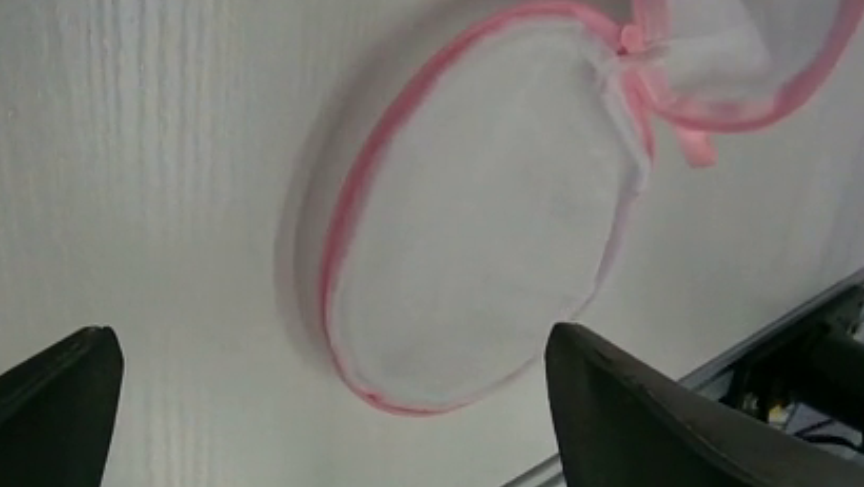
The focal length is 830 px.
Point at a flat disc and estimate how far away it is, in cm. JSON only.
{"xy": [483, 243], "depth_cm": 33.6}
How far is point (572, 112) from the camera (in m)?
0.336
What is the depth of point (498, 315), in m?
0.365
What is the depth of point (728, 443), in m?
0.090
